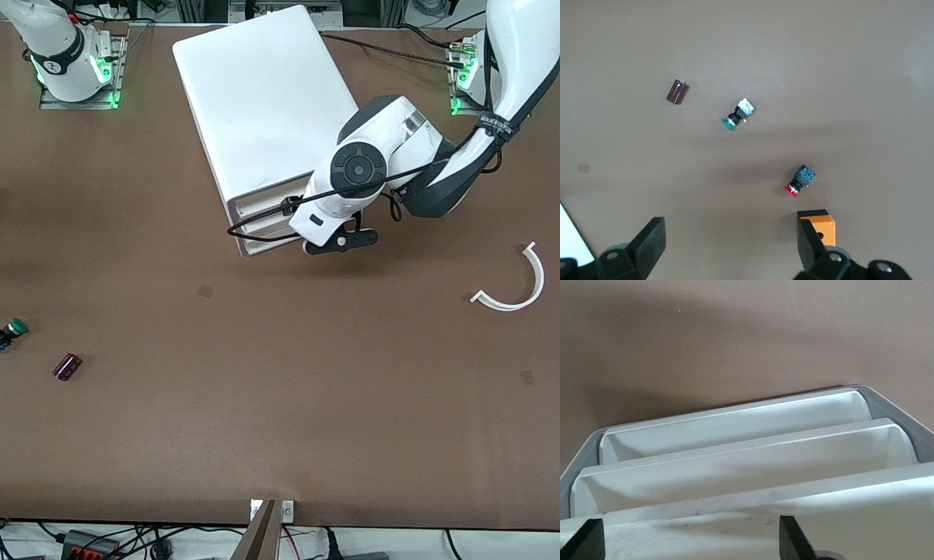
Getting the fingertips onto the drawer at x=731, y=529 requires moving 0.9in right, 0.2in down and 0.2in forward.
